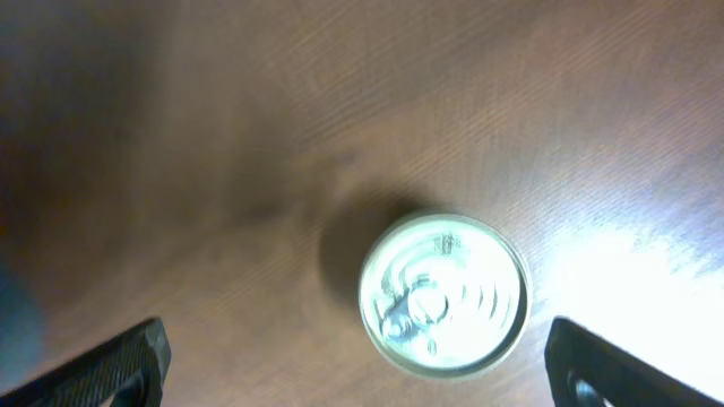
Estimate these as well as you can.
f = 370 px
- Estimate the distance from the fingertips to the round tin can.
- Around 8.2 cm to the round tin can.
